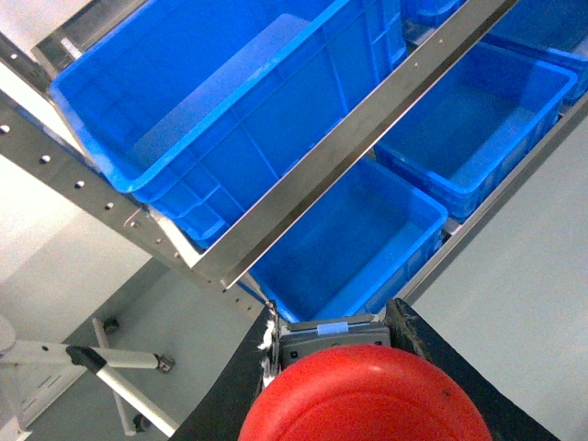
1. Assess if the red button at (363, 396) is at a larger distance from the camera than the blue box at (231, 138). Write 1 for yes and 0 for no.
0
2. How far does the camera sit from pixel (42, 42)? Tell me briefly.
In this image, the depth of pixel (42, 42) is roughly 92.9 cm.
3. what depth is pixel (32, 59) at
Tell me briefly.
From the viewpoint of this photo, pixel (32, 59) is 90.0 cm away.
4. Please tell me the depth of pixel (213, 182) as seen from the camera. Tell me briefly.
Pixel (213, 182) sits 42.9 cm from the camera.
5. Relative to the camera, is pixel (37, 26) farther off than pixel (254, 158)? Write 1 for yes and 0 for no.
1
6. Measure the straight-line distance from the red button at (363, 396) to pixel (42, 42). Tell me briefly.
Pixel (42, 42) lies at a distance from the red button at (363, 396) of about 119.9 cm.
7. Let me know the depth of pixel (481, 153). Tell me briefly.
Pixel (481, 153) sits 99.0 cm from the camera.
